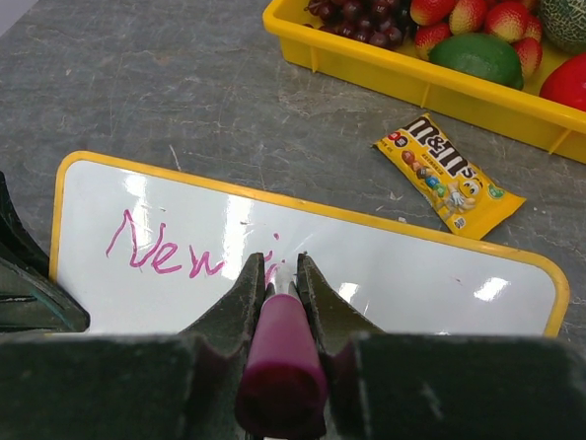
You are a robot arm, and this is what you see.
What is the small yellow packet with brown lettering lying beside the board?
It is a packet of M&M's candy.
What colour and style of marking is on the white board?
pink handwritten letters
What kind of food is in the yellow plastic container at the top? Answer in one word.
Fruit
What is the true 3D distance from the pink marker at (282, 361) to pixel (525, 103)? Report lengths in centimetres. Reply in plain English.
It's about 34.3cm.
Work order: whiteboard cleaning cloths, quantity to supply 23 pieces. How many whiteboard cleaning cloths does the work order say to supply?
The work order says to supply 23 pieces.
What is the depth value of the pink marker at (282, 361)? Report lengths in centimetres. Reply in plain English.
It's 6.5cm away.
